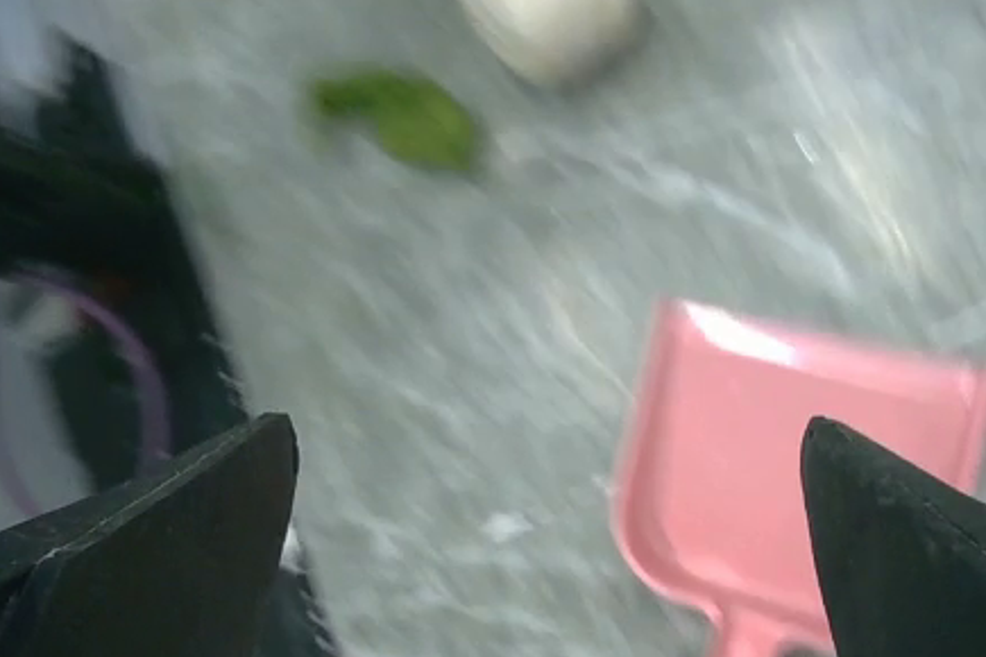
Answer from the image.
In the camera view, which side of the dustpan, right or left, faces away from the gripper?
A. right
B. left
Answer: A
If each half of the frame held a separate inventory, which half's inventory, left or right, would contain the dustpan?
A. left
B. right
Answer: B
